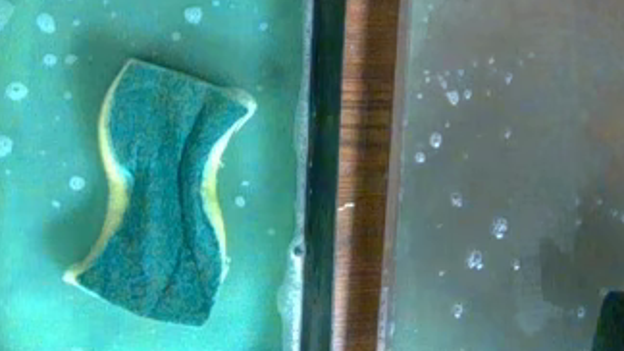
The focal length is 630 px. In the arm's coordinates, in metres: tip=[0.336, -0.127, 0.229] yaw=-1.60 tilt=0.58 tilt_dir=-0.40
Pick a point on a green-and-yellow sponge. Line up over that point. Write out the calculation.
Green-and-yellow sponge: pixel (162, 191)
Spot straight below the gripper: (188, 211)
Error right in the picture ≈ -0.012 m
Error up in the picture ≈ 0.010 m
Picture right, in the arm's axes = (cos(yaw), sin(yaw)) = (cos(-1.60), sin(-1.60)) = (-0.029, -1.000)
Picture up, in the arm's axes = (-sin(yaw), cos(yaw)) = (1.000, -0.029)
Move = error right × picture right + error up × picture up = -0.012 × (-0.029, -1.000) + 0.010 × (1.000, -0.029) = (0.010, 0.012) m
Target = tip + move = (0.336, -0.127) + (0.010, 0.012) = (0.346, -0.115) m
Distance to move = √(0.010² + 0.012²) = 0.016 m
Lined up before moving (within 0.02 m)? 0.016 < 0.02, so yes
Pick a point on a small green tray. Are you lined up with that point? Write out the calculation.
Small green tray: pixel (324, 147)
Spot straight below the gripper: (188, 211)
Error right in the picture ≈ 0.070 m
Error up in the picture ≈ 0.032 m
Picture right, in the arm's axes = (cos(yaw), sin(yaw)) = (cos(-1.60), sin(-1.60)) = (-0.029, -1.000)
Picture up, in the arm's axes = (-sin(yaw), cos(yaw)) = (1.000, -0.029)
Move = error right × picture right + error up × picture up = 0.070 × (-0.029, -1.000) + 0.032 × (1.000, -0.029) = (0.030, -0.071) m
Target = tip + move = (0.336, -0.127) + (0.030, -0.071) = (0.366, -0.198) m
Distance to move = √(0.030² + (-0.071)²) = 0.077 m
Lined up (within 0.02 m)? 0.077 ≥ 0.02, so no
